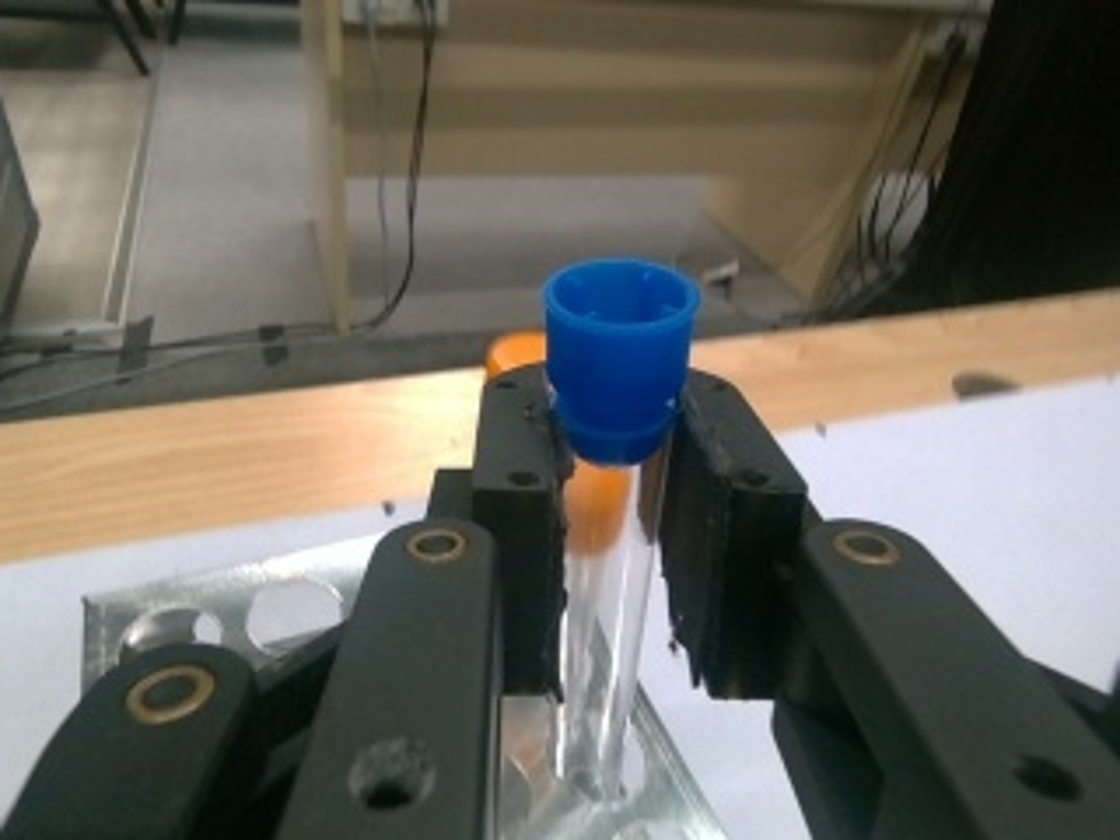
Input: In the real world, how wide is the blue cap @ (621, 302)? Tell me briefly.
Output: Something like 1.7 cm.
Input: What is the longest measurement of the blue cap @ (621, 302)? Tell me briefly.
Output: Maybe 2.7 cm.
